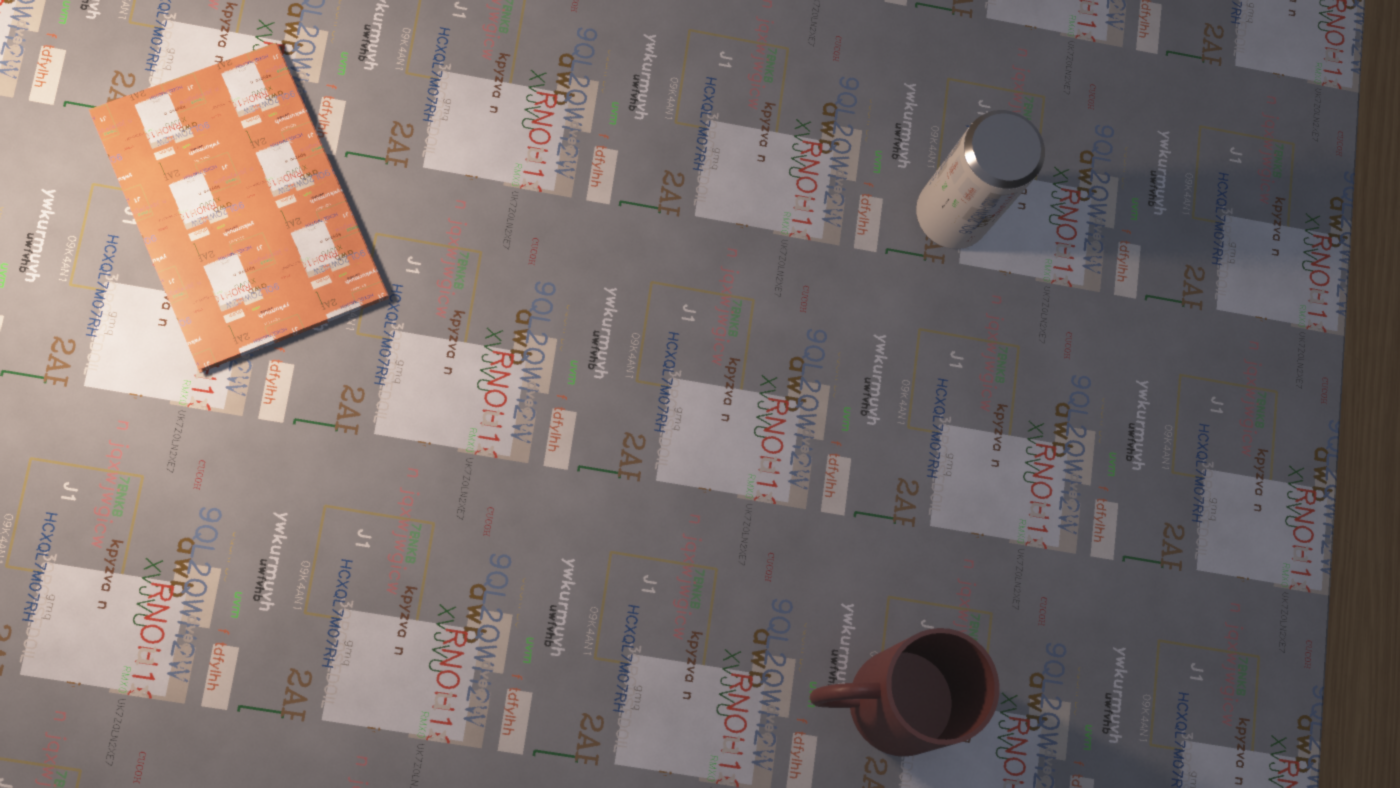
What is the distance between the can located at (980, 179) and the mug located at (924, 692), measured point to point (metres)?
0.34 metres
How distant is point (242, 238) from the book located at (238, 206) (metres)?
0.02 metres
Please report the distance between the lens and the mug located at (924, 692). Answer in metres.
1.35 metres
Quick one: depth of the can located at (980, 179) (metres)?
1.31 metres
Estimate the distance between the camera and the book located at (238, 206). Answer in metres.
1.36 metres
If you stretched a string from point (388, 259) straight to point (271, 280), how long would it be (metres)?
0.08 metres
